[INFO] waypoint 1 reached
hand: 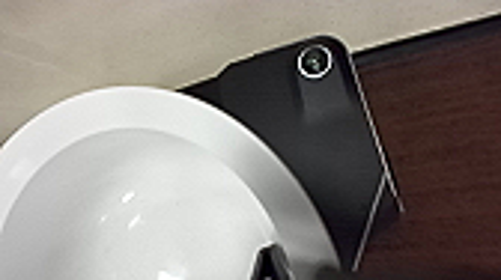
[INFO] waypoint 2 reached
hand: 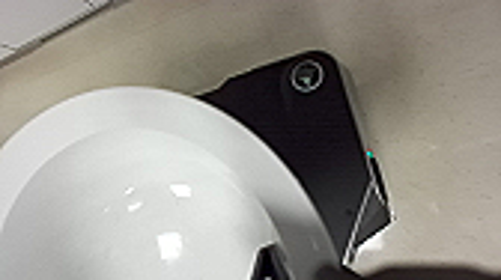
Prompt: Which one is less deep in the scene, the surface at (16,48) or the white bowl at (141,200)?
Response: Of the surface at (16,48) and the white bowl at (141,200), the one in front from the camera's view is the white bowl at (141,200).

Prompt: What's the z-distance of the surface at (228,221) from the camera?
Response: The estimated depth of the surface at (228,221) from the camera is 176 mm.

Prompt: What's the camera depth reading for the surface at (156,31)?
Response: The surface at (156,31) sits 966 mm from the camera.

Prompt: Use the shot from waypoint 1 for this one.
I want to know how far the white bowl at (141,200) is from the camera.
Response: The estimated depth of the white bowl at (141,200) from the camera is 169 mm.

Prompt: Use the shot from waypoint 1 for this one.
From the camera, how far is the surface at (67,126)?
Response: Along the camera's viewing axis, the surface at (67,126) is 148 mm out.

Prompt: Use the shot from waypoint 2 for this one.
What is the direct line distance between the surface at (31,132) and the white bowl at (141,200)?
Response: Between the surface at (31,132) and the white bowl at (141,200), the distance is 79 mm.

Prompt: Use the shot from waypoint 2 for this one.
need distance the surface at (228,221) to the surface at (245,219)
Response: Measured point to point, the surface at (228,221) and the surface at (245,219) are 14 mm apart.

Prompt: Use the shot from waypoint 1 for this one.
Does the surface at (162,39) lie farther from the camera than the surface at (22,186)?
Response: yes

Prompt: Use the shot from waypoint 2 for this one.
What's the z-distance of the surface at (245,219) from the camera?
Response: The distance from the camera to the surface at (245,219) is 170 mm.

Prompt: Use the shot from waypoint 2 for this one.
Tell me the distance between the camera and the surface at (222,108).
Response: The surface at (222,108) sits 511 mm from the camera.

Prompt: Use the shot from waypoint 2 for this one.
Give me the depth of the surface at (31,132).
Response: The surface at (31,132) lies at roughly 165 mm from the camera.

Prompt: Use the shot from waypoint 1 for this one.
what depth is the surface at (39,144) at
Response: The camera's distance to the surface at (39,144) comes out to 150 mm.

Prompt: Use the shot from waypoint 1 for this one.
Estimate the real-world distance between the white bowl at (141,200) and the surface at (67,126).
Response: The straight-line distance between the white bowl at (141,200) and the surface at (67,126) is 60 mm.

